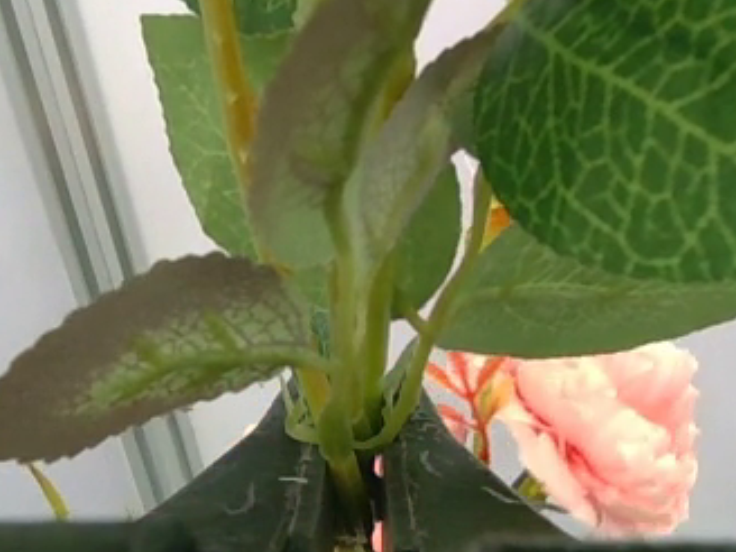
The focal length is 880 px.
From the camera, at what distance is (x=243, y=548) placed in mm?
74

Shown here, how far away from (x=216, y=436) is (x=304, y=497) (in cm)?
44.1

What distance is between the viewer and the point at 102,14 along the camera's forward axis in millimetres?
418

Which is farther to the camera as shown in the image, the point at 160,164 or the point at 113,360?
the point at 160,164

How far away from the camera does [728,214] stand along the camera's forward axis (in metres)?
0.070

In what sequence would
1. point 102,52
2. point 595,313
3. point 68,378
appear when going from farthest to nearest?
point 102,52
point 595,313
point 68,378

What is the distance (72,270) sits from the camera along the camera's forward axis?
461 mm

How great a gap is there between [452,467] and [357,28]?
0.049 m

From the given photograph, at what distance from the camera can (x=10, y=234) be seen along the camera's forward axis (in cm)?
42.4

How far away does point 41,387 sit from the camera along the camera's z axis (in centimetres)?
8.5

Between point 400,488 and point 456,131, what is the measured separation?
0.039 metres

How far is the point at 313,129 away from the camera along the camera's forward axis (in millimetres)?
85

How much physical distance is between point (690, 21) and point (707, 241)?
1.8 centimetres

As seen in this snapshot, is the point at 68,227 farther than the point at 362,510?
Yes

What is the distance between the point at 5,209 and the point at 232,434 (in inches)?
7.21

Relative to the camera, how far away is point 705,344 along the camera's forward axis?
0.379 m

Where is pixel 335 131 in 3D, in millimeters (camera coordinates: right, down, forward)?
(-3, -14, 87)

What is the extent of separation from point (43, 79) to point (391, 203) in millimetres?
377

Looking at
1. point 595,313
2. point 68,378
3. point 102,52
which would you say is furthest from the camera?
point 102,52

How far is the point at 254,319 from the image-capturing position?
0.318 ft

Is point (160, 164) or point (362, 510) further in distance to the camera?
point (160, 164)

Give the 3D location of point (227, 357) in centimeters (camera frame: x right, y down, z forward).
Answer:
(-1.5, 0.9, 9.5)

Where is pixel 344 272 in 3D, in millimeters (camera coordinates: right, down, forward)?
(-3, 0, 101)
